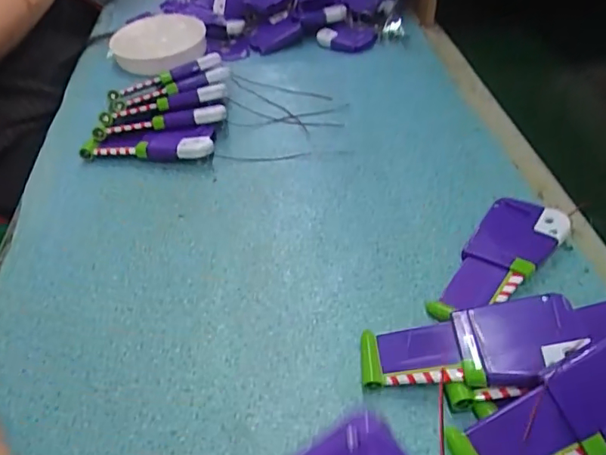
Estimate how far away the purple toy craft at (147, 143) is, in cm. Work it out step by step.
Edge pixels: (79, 152), (214, 141)
Physical span ≈ 12.0 cm
Span in pixels = √((214 - 79)² + (152 - 141)²) = 135 px
Focal length ≈ 500 px
Depth = focal length · physical span / span in pixels = 500 · 12.0 / 135 = 44.4 cm
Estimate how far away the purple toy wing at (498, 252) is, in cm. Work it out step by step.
Edge pixels: (543, 206), (433, 319)
Physical span ≈ 10.6 cm
Span in pixels = √((543 - 433)² + (319 - 206)²) = 158 px
Depth = focal length · physical span / span in pixels = 500 · 10.6 / 158 = 33.5 cm
